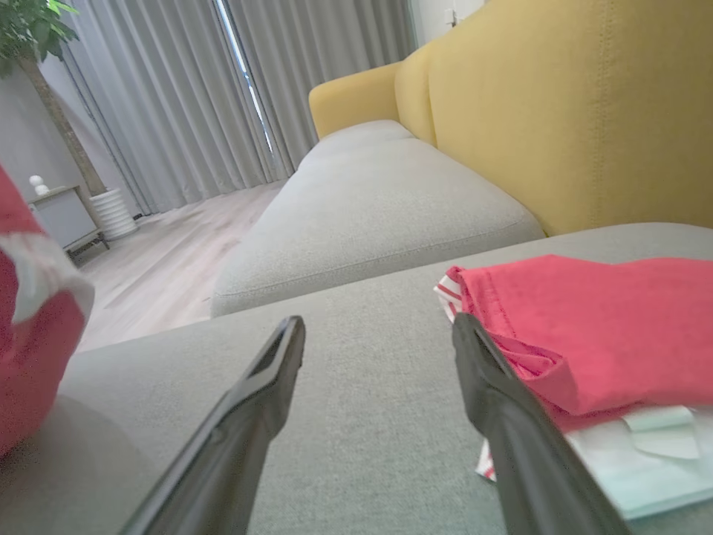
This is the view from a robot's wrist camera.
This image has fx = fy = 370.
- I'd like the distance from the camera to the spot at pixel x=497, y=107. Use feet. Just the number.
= 2.3
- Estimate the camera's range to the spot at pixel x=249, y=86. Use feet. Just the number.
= 11.0
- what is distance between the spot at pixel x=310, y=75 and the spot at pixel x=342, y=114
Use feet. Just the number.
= 3.1
